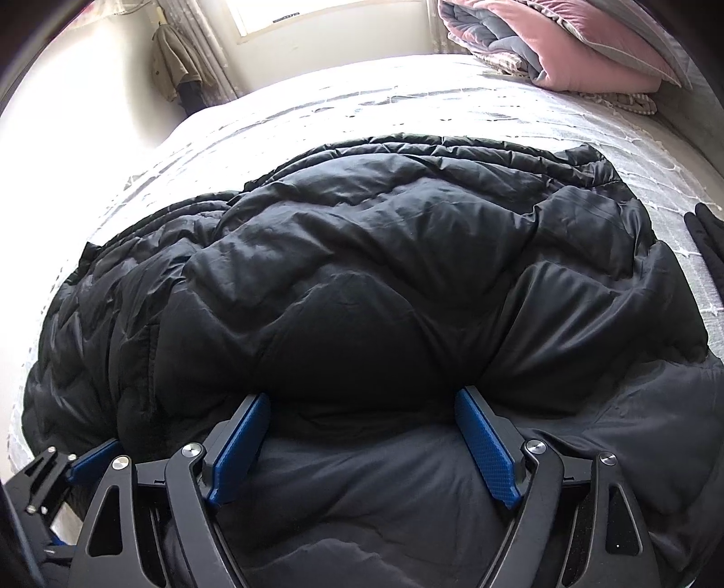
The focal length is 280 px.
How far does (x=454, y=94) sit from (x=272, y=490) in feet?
1.96

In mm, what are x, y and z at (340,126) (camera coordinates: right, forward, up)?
(-39, 353, 289)

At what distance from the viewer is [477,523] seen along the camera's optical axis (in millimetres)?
69

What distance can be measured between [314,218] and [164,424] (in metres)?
0.14

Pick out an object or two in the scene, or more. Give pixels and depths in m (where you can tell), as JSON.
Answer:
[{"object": "white bedspread", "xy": [362, 104], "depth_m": 0.404}, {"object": "window", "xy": [283, 11]}]

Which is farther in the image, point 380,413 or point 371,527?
point 380,413

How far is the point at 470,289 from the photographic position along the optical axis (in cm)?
11.5

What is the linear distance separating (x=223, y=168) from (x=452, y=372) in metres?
0.46

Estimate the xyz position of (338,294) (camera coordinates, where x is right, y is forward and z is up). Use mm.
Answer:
(-11, 110, 9)

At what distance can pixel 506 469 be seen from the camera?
6.5 cm

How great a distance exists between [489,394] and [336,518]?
0.08m

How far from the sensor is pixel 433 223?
11.7cm

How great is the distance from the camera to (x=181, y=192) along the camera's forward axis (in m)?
0.37

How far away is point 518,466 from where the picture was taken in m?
0.06

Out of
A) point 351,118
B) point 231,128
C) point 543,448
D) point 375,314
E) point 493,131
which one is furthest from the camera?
point 231,128

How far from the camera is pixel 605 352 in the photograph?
88 mm

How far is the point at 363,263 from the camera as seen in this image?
0.385ft

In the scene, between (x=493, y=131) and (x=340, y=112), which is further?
(x=340, y=112)
